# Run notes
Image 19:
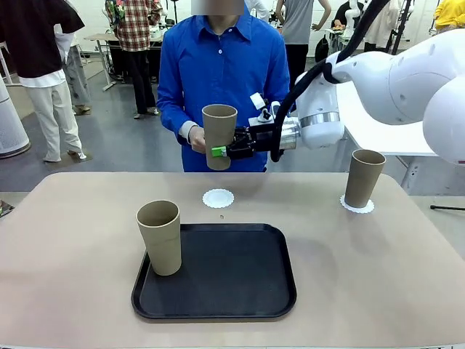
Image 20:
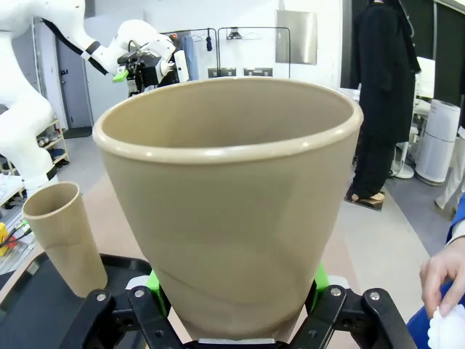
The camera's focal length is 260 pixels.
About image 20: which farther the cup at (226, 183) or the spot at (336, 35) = the spot at (336, 35)
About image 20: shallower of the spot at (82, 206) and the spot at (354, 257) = the spot at (82, 206)
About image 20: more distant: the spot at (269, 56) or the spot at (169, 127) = the spot at (269, 56)
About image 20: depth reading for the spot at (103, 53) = 62.2 centimeters
